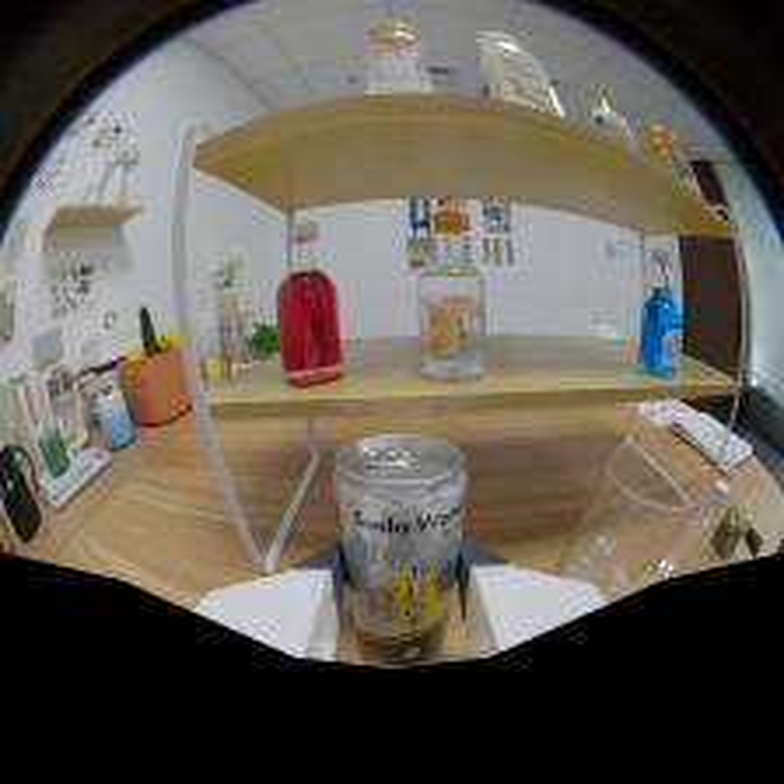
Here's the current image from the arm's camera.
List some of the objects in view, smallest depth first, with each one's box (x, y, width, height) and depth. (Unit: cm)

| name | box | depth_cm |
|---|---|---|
| clear glass bottle | [420, 217, 66, 165] | 15.4 |
| red glass bottle | [276, 220, 67, 165] | 16.2 |
| brown storage basket | [119, 350, 73, 74] | 48.7 |
| glass jar | [220, 315, 28, 45] | 56.9 |
| green potted plant | [248, 322, 32, 38] | 125.9 |

